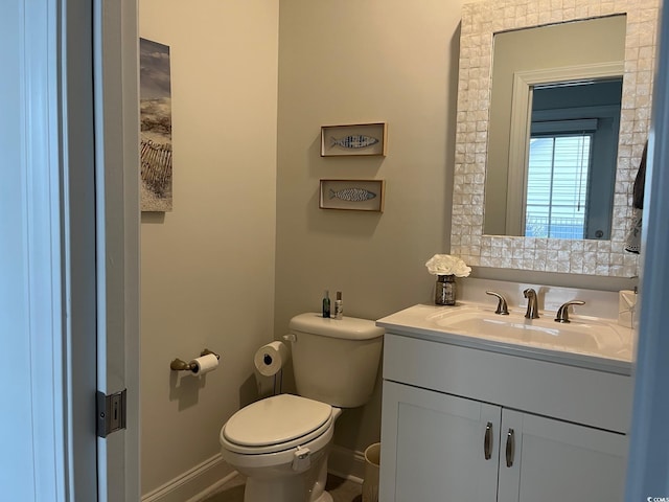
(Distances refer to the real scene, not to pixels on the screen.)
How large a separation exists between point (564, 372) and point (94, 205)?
51.1 inches

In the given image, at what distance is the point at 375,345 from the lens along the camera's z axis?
222 centimetres

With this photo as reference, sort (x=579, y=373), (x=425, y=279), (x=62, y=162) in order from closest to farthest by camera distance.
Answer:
(x=62, y=162) → (x=579, y=373) → (x=425, y=279)

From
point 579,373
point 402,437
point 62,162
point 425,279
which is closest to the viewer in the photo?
point 62,162

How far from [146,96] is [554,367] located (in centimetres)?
161

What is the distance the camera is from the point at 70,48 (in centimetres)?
73

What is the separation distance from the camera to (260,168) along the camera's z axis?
2.48 m

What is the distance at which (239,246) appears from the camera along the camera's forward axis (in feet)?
7.84

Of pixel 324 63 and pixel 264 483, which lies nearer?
pixel 264 483

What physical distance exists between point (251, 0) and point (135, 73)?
67.9 inches

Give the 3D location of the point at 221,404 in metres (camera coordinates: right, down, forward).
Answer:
(-0.51, 0.69, 2.38)

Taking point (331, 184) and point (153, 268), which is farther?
point (331, 184)

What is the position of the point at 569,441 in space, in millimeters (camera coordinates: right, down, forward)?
(667, 542, 1491)

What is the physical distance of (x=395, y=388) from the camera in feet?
5.88

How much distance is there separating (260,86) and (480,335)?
1522mm

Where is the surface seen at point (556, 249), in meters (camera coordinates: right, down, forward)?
(0.81, -0.01, 1.92)

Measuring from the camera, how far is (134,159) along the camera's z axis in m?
0.84

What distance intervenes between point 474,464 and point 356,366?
2.21ft

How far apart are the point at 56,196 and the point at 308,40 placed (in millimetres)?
1912

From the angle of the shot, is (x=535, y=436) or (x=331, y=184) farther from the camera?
(x=331, y=184)

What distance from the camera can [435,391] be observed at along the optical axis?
5.60ft

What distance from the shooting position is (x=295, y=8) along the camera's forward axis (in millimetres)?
2443

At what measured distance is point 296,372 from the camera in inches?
91.8
